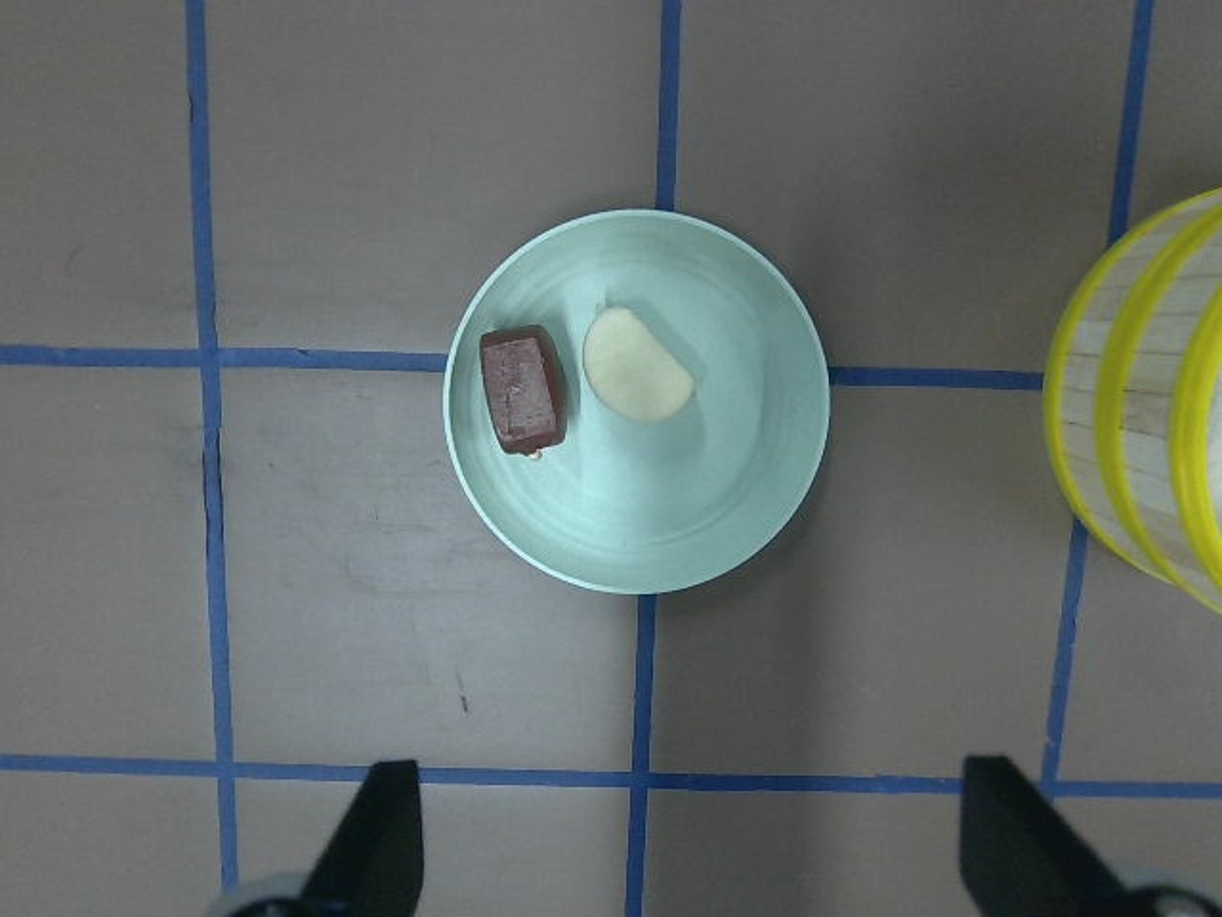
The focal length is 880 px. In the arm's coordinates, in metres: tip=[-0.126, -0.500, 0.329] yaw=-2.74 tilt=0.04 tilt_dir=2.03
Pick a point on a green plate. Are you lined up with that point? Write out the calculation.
Green plate: at (631, 507)
Going straight down, the gripper lands at: (637, 477)
Gap right in the image ~ -0.004 m
Gap up in the image ~ -0.017 m
Image right, in the arm's axes = (cos(yaw), sin(yaw)) = (cos(-2.74), sin(-2.74)) = (-0.920, -0.391)
Image up, in the arm's axes = (-sin(yaw), cos(yaw)) = (0.391, -0.920)
Move = gap right * image right + gap up * image up = -0.004 * (-0.920, -0.391) + (-0.017) * (0.391, -0.920) = (-0.003, 0.017) m
Target = tip + move = (-0.126, -0.500) + (-0.003, 0.017) = (-0.129, -0.483) m
Distance to move = sqrt((-0.003)**2 + 0.017**2) = 0.017 m
Lined up (within 0.02 m)? 0.017 < 0.02, so yes
